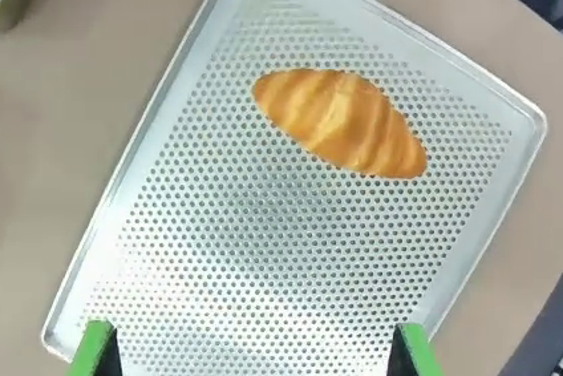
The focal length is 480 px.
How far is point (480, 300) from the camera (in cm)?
39.9
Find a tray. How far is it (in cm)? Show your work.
Location: (229, 307)
Edge pixels: (132, 134), (450, 306)
Apparent span = √((450 − 132)² + (306 − 134)²) = 362 px
True span ≈ 30.8 cm
Depth = focal length × true span / apparent span = 480 × 30.8 / 362 = 40.8 cm
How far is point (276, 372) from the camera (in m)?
0.413
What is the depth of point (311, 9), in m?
0.374
